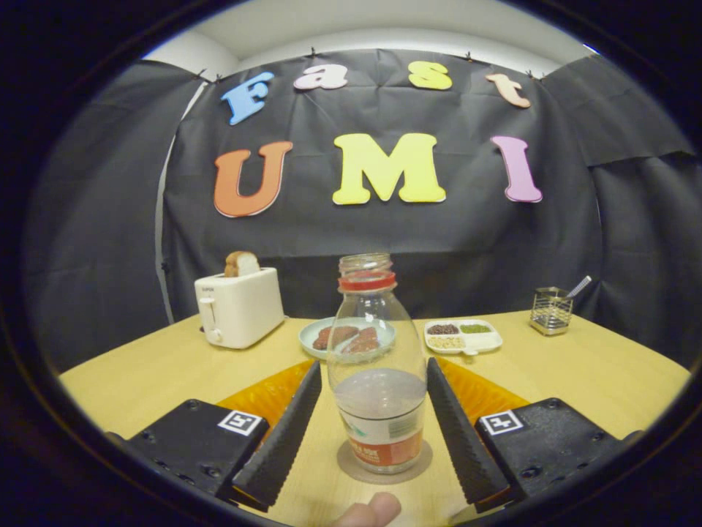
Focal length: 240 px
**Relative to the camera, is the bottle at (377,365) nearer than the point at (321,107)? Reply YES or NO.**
YES

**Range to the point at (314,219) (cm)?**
It's roughly 72.3 cm from the lens.

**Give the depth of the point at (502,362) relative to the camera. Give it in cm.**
Approximately 31.7 cm.

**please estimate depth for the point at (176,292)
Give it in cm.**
77.2 cm or so.

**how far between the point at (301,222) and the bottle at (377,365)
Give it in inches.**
26.5 in

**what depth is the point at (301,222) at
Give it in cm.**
Somewhere near 72.7 cm.

